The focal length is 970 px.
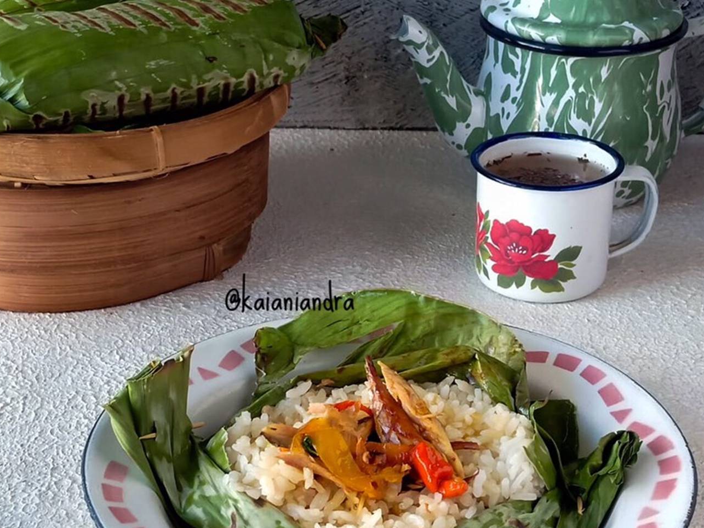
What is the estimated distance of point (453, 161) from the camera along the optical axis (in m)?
0.96

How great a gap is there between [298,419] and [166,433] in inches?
2.8

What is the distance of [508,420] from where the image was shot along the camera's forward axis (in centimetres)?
52

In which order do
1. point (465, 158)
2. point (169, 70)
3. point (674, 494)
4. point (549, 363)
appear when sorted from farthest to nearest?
1. point (465, 158)
2. point (169, 70)
3. point (549, 363)
4. point (674, 494)

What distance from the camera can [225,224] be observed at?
727mm

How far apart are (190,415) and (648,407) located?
0.82ft

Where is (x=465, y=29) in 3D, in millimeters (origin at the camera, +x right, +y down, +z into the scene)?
(114, -235, 970)

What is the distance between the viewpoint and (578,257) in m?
0.70

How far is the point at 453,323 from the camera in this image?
603mm

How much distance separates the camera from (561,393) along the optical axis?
1.81 ft

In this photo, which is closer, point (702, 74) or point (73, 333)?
point (73, 333)

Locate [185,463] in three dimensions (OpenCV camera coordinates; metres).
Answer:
(-0.09, 0.11, 0.52)

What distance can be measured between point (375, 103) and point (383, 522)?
0.63m

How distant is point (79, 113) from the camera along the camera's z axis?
2.14 feet

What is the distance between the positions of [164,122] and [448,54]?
329 millimetres

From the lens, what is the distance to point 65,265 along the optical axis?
2.22 feet

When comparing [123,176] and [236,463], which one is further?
[123,176]

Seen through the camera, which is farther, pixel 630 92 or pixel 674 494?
pixel 630 92

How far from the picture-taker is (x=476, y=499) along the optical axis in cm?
48

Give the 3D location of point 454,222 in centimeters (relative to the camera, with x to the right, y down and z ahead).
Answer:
(9, -4, 85)

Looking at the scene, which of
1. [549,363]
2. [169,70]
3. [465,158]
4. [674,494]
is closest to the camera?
[674,494]

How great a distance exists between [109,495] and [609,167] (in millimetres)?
438

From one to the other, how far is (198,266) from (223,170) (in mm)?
81
